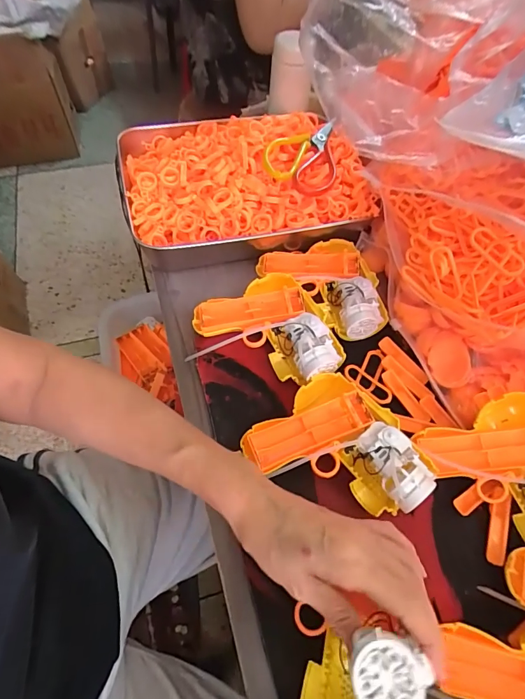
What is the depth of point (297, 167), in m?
0.493
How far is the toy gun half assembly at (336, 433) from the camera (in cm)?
34.9
